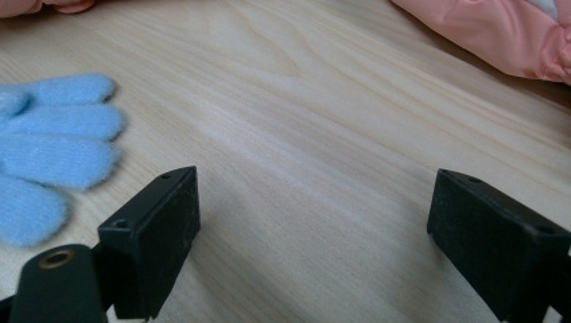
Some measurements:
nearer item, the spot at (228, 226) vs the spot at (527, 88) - The spot at (228, 226)
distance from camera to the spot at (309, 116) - 5.0in
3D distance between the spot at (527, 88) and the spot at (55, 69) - 8.8in
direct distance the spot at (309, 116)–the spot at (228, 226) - 2.3in
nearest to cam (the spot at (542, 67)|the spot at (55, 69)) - The spot at (542, 67)
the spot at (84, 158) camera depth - 4.2in
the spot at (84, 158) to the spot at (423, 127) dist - 5.3in
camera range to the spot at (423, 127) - 4.9in
